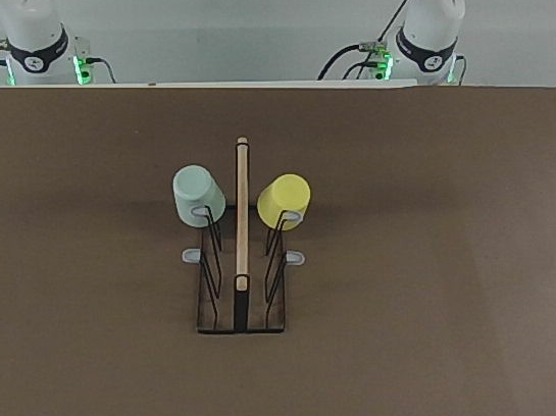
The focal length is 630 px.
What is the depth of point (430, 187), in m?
1.11
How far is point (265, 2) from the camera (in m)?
1.84
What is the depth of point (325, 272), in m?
1.01
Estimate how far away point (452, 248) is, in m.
1.04
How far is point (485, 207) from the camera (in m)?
1.08
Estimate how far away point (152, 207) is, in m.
1.08
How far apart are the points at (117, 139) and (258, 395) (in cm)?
54.4
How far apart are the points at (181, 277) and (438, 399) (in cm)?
42.2
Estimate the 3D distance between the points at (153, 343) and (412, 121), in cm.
65.1
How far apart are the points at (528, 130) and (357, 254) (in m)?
0.45
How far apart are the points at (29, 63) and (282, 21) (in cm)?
86.3
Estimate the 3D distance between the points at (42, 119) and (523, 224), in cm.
89.1
